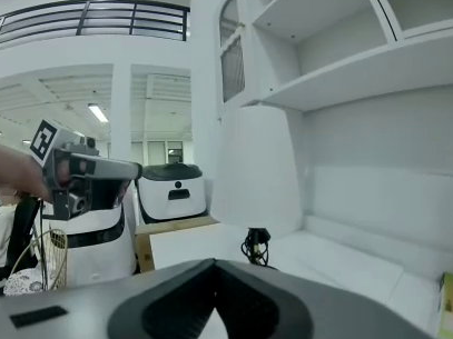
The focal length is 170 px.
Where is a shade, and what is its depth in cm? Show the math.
Position in the image: (255, 193)
Opposite edges: (254, 227), (270, 107)
Apparent span = √((270 − 254)² + (227 − 107)²) = 121 px
Physical span ≈ 17.3 cm
Depth = focal length × physical span ÷ apparent span = 170 × 17.3 ÷ 121 = 24.3 cm
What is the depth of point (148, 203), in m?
1.223
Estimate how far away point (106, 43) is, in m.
1.520
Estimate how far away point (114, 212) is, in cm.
104.2
